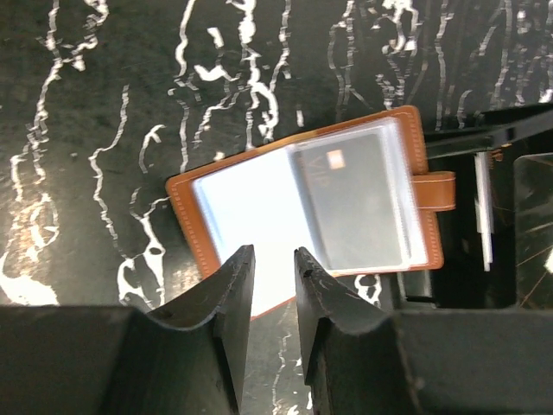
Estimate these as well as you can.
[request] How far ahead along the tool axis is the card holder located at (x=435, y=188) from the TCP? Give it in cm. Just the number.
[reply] 5.3
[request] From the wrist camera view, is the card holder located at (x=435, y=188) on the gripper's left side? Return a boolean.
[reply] False
